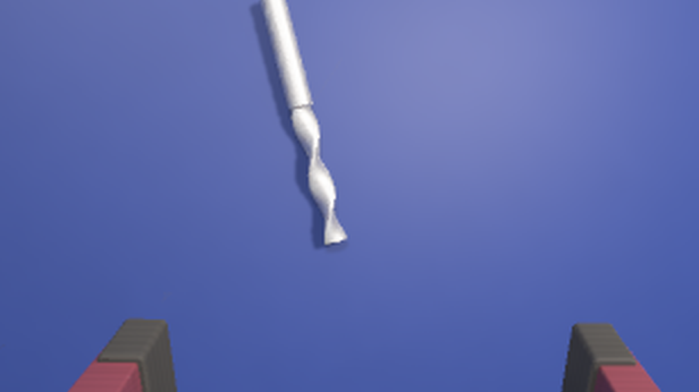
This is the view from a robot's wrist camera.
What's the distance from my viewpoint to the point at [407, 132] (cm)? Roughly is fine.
23 cm, roughly.
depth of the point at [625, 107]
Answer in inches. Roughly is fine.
I'd say 10 in.
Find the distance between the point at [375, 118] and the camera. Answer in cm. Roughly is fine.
Maybe 23 cm.
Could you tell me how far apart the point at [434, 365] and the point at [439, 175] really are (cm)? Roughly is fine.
approx 8 cm
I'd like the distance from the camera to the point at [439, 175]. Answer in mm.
That's 235 mm.
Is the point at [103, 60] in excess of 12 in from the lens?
No.
